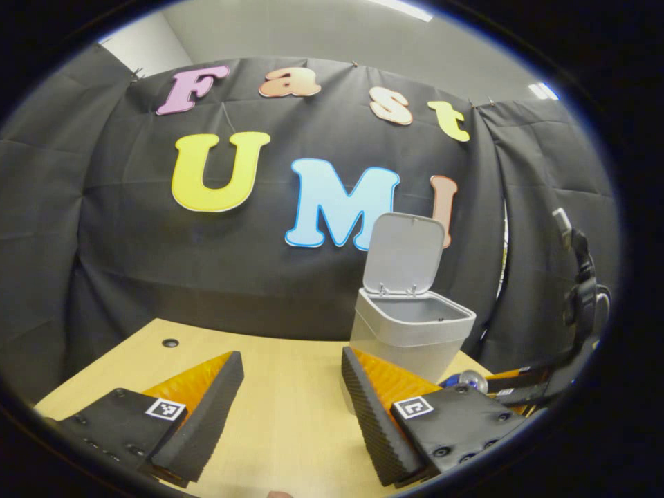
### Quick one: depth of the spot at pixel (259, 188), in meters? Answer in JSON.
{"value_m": 0.648}

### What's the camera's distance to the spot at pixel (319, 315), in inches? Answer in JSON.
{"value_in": 29.6}

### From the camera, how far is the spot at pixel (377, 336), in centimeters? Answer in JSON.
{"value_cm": 34.8}

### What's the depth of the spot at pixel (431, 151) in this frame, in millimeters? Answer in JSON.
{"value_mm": 787}

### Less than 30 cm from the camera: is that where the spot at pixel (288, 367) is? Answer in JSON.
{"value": false}

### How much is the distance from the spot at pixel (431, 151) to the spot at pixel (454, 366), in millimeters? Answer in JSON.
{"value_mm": 924}

